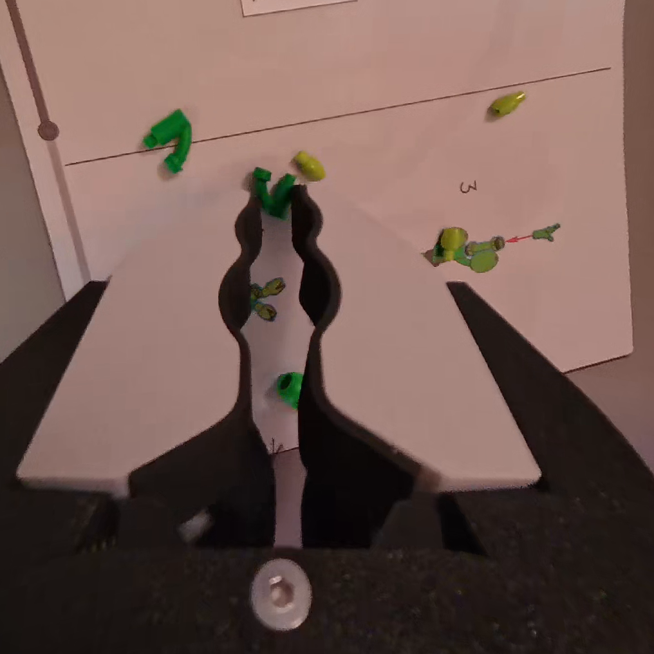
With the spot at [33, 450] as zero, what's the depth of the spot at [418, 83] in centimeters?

7.5 centimeters

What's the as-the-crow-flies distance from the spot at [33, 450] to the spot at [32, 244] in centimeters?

8.3 centimeters

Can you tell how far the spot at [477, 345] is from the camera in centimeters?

8.6 centimeters

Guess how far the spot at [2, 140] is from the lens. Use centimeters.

11.8 centimeters

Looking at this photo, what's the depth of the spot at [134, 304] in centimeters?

8.6 centimeters

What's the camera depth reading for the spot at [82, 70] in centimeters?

11.7 centimeters

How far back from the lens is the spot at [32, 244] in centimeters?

12.9 centimeters

